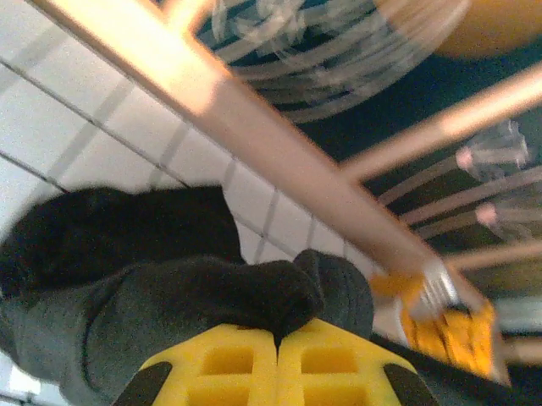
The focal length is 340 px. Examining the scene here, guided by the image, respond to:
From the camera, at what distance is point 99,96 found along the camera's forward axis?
0.449 metres

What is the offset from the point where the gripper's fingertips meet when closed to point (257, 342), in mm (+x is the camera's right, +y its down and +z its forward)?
(-4, -5, -22)

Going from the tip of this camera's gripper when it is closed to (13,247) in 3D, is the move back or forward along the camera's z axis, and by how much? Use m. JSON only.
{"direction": "forward", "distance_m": 0.237}

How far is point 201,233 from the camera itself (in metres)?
0.478

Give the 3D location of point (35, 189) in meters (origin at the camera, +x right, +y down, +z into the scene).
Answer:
(-0.259, -0.017, 0.367)

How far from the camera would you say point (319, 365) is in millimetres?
72

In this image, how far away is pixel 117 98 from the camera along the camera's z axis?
1.529ft

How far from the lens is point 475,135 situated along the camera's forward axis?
0.458 meters

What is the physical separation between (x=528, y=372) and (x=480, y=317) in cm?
19.7

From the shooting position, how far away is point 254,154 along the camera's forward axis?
58.3 cm

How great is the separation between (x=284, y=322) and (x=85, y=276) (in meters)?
0.344

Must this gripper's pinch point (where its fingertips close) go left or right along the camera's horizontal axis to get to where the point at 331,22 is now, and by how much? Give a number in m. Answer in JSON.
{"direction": "right", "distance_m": 0.071}

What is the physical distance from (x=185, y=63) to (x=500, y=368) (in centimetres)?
94.7

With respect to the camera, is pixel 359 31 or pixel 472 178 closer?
pixel 359 31

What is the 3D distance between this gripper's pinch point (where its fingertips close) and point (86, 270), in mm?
333

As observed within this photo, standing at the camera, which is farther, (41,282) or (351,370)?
(41,282)

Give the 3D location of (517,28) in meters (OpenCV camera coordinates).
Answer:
(0.258, -0.184, 0.346)

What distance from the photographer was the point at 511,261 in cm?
67.0

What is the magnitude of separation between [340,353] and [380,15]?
1.302 feet

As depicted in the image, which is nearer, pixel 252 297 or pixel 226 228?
pixel 252 297

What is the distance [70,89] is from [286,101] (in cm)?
28.7

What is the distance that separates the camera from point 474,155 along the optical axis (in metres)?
0.484

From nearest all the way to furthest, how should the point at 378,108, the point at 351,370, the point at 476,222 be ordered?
the point at 351,370, the point at 378,108, the point at 476,222

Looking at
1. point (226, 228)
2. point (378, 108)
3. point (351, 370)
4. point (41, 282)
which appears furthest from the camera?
point (226, 228)

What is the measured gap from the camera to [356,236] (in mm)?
716

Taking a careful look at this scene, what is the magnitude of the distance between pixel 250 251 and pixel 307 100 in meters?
0.246

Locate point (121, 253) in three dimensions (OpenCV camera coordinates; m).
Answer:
(-0.173, 0.056, 0.389)
